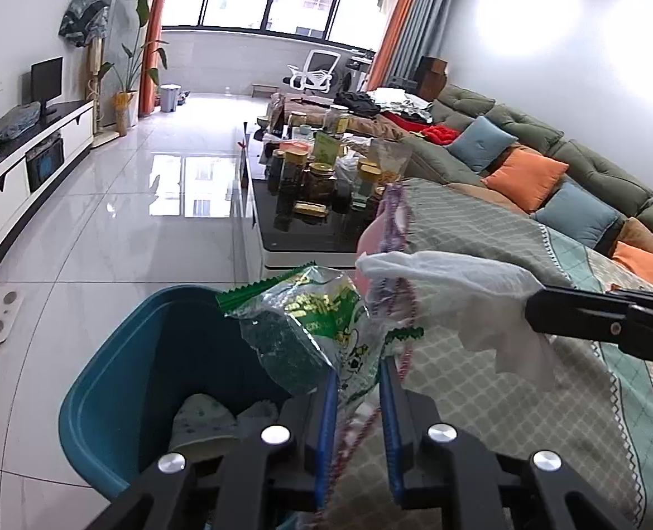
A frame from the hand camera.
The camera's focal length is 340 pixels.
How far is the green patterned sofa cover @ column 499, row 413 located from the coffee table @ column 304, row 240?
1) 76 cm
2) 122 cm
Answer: 1
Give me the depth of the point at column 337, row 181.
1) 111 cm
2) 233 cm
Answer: 1
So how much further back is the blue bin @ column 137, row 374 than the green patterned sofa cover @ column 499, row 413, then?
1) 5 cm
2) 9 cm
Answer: 2
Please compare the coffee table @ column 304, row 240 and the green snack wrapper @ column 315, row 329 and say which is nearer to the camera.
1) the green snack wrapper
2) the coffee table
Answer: 1
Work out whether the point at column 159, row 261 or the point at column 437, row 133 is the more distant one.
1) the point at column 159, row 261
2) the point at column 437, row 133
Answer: 2
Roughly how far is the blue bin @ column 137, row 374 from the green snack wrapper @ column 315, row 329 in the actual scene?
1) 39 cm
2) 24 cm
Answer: 2
